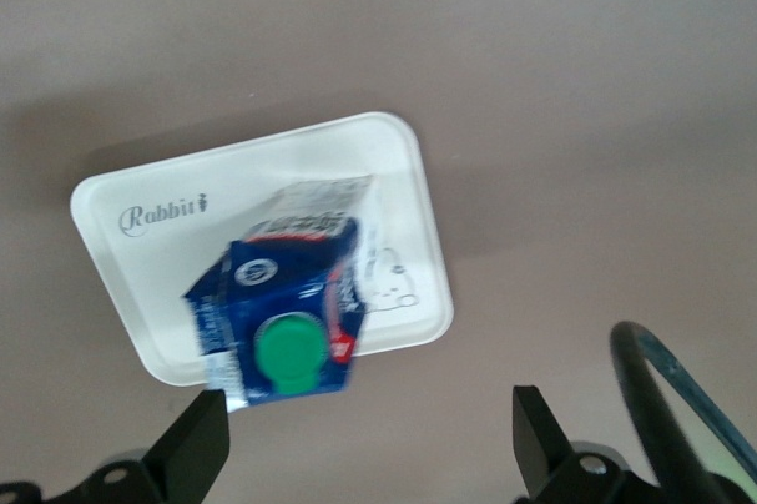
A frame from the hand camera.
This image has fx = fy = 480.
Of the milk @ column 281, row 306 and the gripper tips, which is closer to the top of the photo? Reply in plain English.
The milk @ column 281, row 306 is nearer the top of the photo than the gripper tips.
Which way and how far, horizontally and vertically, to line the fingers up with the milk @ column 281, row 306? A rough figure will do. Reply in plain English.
Correction is 4cm to the left and 2cm up.
